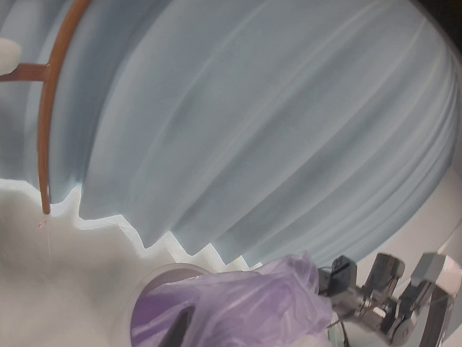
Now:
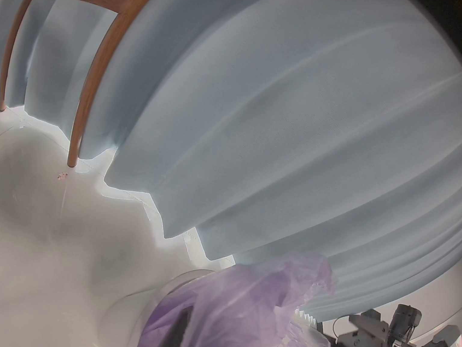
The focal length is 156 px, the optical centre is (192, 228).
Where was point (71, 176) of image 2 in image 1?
[49, 221]
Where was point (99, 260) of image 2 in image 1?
[94, 284]
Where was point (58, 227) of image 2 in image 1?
[52, 267]
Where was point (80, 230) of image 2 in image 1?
[71, 264]
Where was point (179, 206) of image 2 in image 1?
[147, 218]
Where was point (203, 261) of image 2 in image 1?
[186, 258]
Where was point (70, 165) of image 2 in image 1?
[46, 212]
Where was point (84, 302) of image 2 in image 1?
[92, 322]
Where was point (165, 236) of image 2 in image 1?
[145, 246]
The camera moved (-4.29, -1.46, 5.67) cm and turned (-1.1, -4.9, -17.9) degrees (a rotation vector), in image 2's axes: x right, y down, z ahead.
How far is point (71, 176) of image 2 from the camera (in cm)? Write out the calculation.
In image 1: (49, 221)
Lens distortion: too large to triangulate
Estimated depth ≈ 34.1 cm
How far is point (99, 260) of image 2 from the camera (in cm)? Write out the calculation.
In image 1: (94, 284)
Lens distortion: too large to triangulate
Estimated depth ≈ 33.0 cm
